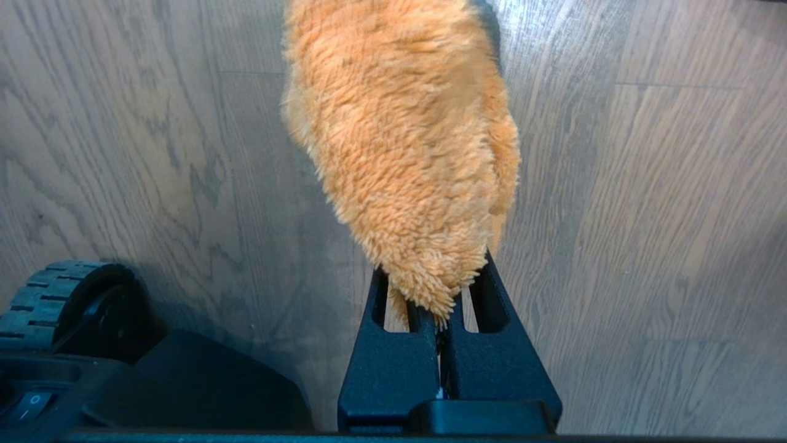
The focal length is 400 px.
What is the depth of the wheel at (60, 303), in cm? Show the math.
Actual size ≈ 6.7 cm
Opposite edges: (36, 272), (76, 324)
Apparent size = √((76 - 36)² + (324 - 272)²) = 66 px
Distance = focal length · actual size / apparent size = 400 · 6.7 / 66 = 40.6 cm
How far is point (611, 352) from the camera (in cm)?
51.5
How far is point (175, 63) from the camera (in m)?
0.37
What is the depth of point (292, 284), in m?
0.48
